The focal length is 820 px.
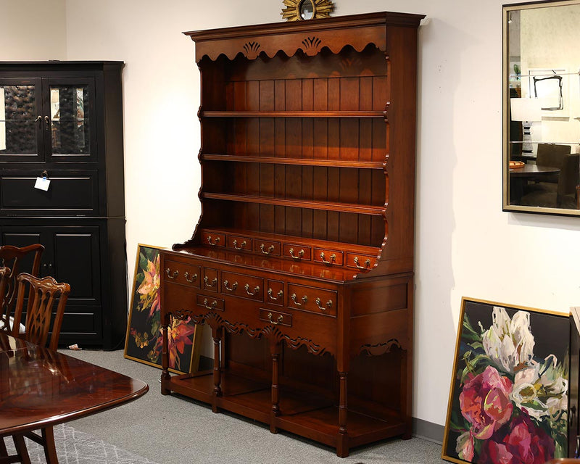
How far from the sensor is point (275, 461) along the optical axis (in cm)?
412

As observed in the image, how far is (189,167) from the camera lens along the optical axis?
5680 mm

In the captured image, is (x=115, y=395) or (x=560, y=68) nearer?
(x=115, y=395)

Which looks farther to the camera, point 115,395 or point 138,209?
point 138,209

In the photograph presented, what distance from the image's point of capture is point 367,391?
464 cm

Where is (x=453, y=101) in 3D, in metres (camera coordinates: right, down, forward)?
(0.82, -0.65, 4.11)

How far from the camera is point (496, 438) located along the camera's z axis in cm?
390

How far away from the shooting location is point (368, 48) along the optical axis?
4371 mm

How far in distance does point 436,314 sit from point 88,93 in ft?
10.5

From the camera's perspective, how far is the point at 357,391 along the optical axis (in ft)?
15.4

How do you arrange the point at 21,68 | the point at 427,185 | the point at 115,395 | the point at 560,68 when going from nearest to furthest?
the point at 115,395, the point at 560,68, the point at 427,185, the point at 21,68

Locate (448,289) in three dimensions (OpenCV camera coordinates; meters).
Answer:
(0.81, 0.30, 4.22)

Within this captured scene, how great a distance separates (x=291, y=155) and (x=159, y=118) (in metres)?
1.43

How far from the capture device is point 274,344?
4.40 meters

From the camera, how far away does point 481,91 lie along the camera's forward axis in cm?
398

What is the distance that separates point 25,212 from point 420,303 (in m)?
3.25

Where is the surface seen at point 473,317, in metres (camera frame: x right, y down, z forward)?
(0.90, 0.42, 4.07)

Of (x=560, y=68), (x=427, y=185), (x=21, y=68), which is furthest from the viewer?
(x=21, y=68)

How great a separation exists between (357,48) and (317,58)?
546 mm

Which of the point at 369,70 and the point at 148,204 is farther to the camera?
the point at 148,204

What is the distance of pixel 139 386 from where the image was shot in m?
2.80

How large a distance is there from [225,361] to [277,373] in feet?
3.47

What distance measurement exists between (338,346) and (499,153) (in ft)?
3.98
